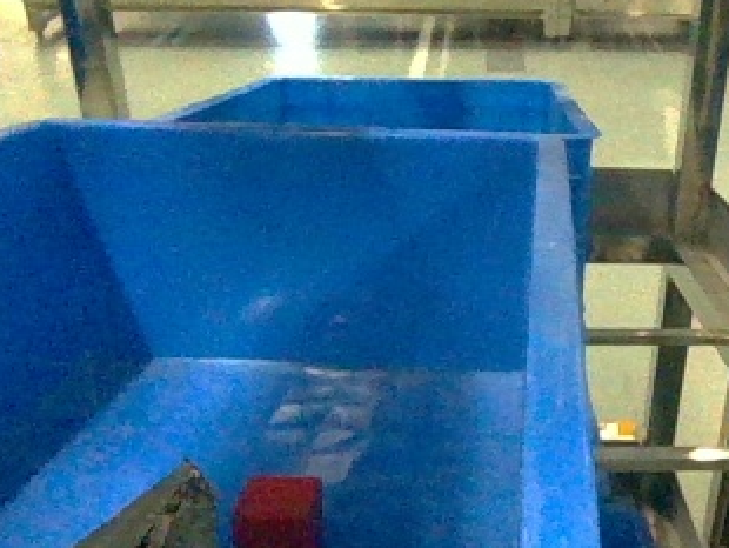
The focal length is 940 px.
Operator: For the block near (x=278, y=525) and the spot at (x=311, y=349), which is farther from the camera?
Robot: spot at (x=311, y=349)
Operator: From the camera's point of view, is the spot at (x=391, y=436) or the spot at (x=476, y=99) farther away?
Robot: spot at (x=476, y=99)
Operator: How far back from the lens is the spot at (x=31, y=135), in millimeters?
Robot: 642
